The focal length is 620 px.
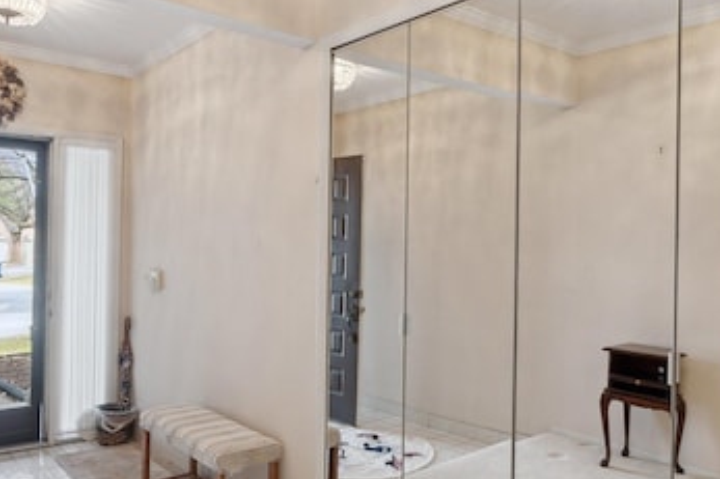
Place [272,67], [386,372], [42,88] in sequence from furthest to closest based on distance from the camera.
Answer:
[42,88], [272,67], [386,372]

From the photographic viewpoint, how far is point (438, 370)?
263 centimetres

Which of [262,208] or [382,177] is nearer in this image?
[382,177]

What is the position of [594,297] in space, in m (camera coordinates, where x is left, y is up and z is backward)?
(-0.78, -0.20, -2.14)

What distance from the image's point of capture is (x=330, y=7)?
10.0ft

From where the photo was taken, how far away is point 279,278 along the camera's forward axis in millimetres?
3303

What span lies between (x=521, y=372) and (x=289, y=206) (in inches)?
58.7

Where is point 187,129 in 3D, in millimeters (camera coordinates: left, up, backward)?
(1184, 749, -4148)

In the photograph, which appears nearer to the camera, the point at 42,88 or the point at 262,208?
the point at 262,208

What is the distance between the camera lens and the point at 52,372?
4507mm

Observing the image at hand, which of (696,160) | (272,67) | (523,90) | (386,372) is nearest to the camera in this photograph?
(696,160)

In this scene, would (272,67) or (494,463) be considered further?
(272,67)

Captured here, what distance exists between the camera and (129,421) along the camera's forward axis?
15.1 ft

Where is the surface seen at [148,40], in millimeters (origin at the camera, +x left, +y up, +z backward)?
(1481, 1385, -4211)

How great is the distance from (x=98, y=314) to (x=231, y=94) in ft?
7.27

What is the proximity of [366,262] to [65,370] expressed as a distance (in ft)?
9.72

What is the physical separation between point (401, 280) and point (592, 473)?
107cm

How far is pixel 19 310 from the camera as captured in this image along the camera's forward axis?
4.50m

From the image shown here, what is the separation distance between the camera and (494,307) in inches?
95.8

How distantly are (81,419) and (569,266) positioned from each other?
13.1 feet

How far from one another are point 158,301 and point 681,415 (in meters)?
3.53

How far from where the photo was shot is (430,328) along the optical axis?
2671 mm

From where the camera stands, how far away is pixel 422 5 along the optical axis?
103 inches
